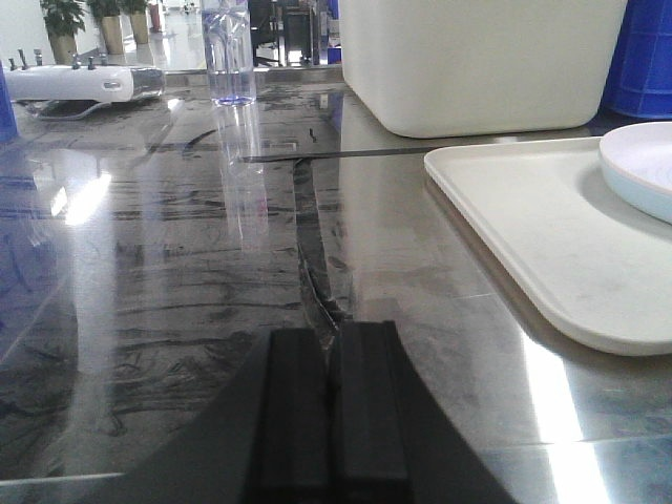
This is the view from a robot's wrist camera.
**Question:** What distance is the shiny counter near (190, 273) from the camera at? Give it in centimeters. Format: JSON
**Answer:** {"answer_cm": 29.9}

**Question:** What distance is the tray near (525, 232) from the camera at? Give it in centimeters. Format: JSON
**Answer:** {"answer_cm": 32.6}

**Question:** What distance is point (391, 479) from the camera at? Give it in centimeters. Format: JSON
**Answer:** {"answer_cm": 6.8}

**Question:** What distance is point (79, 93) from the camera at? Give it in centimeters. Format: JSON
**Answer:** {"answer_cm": 62.9}

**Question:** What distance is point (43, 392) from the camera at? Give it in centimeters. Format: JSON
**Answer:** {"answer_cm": 21.6}

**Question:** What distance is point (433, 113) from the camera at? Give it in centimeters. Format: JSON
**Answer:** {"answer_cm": 48.9}

